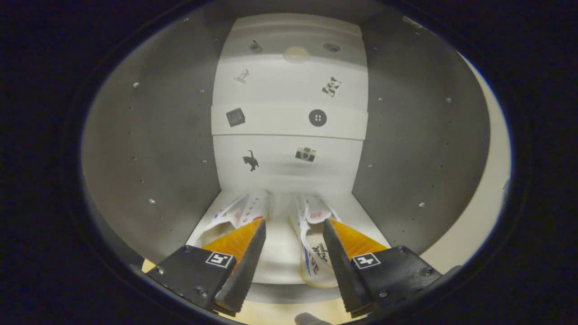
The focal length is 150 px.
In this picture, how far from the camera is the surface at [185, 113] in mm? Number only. 176
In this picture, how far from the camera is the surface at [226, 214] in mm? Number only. 177
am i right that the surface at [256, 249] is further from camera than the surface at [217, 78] no
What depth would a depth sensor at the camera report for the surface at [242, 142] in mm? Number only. 302
